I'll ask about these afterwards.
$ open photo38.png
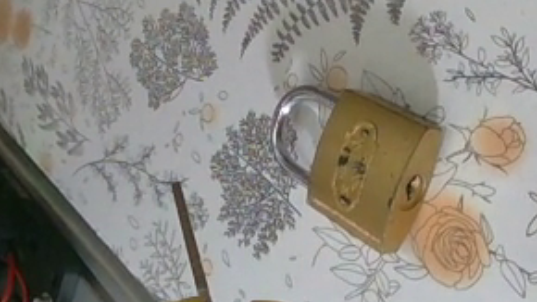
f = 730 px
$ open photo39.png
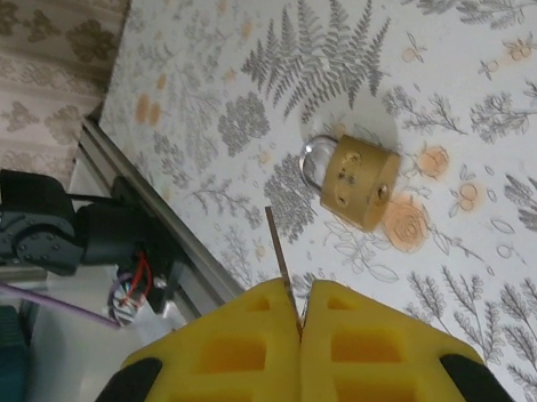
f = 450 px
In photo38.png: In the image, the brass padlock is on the right.
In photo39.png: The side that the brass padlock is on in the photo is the right.
